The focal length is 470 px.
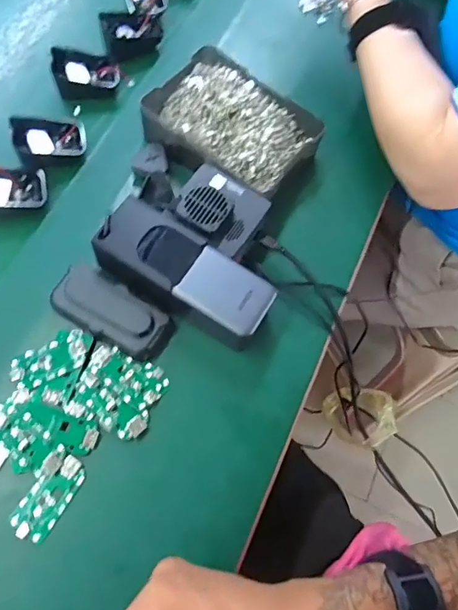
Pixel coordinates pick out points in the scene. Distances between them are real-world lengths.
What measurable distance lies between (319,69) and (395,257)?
250 millimetres

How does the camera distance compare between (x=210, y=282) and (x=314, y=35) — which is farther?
(x=314, y=35)

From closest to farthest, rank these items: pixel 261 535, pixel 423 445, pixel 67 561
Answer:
pixel 67 561 < pixel 261 535 < pixel 423 445

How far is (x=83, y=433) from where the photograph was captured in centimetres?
38.6

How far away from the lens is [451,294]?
1.992 feet

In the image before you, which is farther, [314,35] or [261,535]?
[314,35]

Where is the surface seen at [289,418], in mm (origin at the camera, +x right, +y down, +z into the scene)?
(52, 98, 410)

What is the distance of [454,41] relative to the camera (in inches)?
18.30

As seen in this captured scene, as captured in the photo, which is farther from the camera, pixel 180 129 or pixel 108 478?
pixel 180 129

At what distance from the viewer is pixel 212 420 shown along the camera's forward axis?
1.346 ft

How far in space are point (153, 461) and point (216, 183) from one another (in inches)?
9.94

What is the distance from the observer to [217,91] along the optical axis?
0.492m

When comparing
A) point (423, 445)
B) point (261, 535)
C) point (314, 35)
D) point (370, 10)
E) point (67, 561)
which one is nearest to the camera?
point (67, 561)

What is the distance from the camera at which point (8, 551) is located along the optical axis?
0.353m

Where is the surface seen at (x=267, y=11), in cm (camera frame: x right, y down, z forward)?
(4.8, -36.7, 59.9)

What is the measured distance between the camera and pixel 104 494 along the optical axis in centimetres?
37.5

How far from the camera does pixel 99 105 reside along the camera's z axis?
53.1 cm

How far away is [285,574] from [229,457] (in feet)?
0.601

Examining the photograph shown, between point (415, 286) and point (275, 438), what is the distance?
0.335 m

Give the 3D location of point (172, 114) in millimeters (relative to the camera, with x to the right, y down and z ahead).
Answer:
(-57, -192, 482)

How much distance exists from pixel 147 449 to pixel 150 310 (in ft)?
0.386

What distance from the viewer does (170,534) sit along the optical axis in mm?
373

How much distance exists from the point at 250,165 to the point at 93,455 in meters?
0.303
